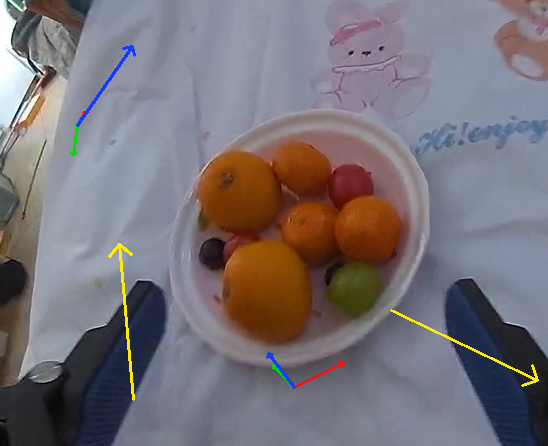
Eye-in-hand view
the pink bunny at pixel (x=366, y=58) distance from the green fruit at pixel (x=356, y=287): 21.8 cm
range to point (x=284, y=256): 25.9 cm
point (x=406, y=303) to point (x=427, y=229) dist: 4.8 cm
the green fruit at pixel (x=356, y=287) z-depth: 24.4 cm
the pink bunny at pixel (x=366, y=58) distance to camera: 35.3 cm
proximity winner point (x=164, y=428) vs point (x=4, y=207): Point (x=164, y=428)
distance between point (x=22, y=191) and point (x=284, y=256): 193.5 cm
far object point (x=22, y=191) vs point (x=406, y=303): Point (x=22, y=191)
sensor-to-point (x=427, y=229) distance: 24.5 cm
